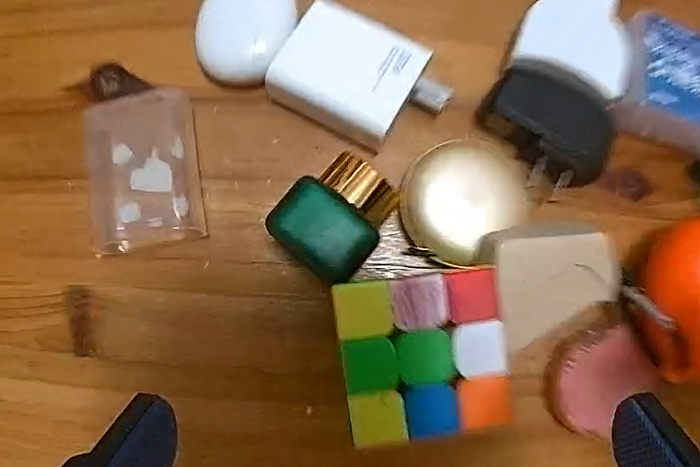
Q: With the gripper opened to 2 cm, will the multicoloured puzzle cube fit between the fingers?
A: No
B: Yes
A: A
Q: How far from the camera would you say the multicoloured puzzle cube is?
A: 26 cm
B: 16 cm
C: 62 cm
D: 40 cm
A: B
